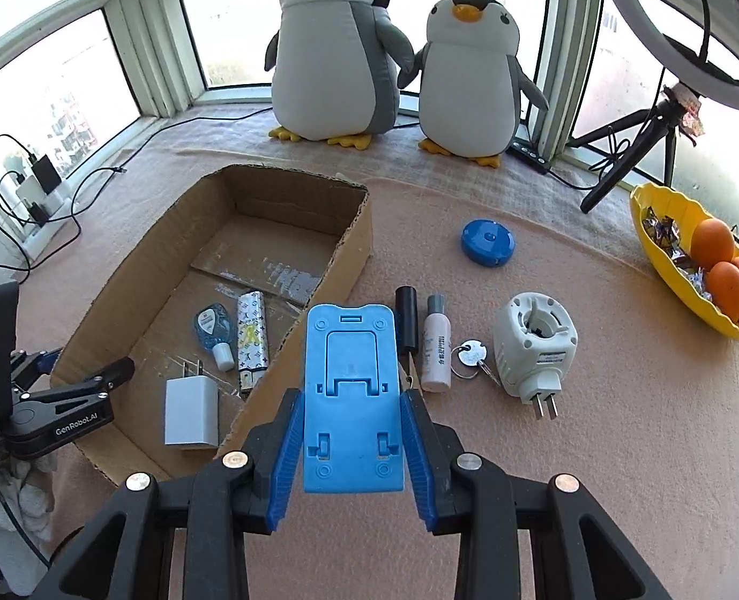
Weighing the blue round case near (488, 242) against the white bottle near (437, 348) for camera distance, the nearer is the white bottle.
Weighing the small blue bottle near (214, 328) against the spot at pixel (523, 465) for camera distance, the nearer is the spot at pixel (523, 465).
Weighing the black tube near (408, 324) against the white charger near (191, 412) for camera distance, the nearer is the white charger.
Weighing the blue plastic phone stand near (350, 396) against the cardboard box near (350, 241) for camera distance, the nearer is the blue plastic phone stand.
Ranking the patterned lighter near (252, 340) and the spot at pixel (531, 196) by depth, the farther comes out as the spot at pixel (531, 196).
